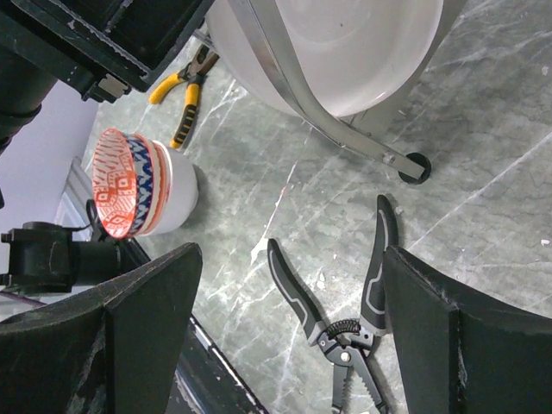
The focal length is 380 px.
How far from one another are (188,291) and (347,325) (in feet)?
0.637

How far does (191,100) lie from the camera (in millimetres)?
479

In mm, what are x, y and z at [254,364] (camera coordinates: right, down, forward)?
(-20, 154, 368)

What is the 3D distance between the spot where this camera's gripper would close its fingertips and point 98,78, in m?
0.106

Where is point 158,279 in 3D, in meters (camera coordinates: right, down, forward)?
(-0.034, 0.021, 0.110)

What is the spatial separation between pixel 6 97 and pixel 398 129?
0.801ft

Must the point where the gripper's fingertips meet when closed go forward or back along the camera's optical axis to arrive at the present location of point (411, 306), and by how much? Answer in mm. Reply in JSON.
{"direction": "back", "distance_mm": 43}

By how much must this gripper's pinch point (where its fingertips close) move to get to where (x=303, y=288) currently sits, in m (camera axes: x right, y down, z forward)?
(0.019, 0.055, 0.188)

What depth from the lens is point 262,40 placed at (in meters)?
0.141

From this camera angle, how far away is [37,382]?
0.063m

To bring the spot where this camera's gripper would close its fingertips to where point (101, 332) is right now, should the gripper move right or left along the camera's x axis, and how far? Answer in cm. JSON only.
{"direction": "left", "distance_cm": 4.3}

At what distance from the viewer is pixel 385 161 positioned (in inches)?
8.87

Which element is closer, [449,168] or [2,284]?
[449,168]

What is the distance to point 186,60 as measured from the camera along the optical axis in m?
0.518

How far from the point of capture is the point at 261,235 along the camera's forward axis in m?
0.380

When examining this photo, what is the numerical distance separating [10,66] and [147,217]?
0.820 feet

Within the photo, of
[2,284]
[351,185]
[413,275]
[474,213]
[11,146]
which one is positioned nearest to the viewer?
[413,275]

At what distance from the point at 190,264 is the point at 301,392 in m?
0.240

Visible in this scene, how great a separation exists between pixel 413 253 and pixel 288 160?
0.504 ft

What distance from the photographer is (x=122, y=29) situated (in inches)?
5.82

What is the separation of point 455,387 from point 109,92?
6.29 inches

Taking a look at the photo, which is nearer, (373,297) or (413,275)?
(413,275)

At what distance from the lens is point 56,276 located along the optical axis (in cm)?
47.4

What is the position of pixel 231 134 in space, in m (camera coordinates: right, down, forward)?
(-0.050, -0.082, 0.433)

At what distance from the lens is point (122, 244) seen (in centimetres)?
55.6

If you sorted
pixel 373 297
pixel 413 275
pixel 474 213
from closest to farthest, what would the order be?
pixel 413 275
pixel 474 213
pixel 373 297

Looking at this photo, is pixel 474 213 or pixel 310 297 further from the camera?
pixel 310 297
